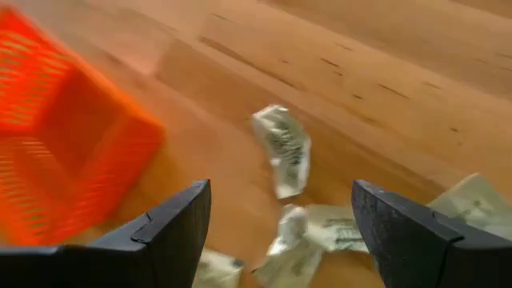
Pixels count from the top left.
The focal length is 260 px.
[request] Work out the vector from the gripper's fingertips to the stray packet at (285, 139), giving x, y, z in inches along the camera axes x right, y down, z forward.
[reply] (0.3, -0.9, 2.6)
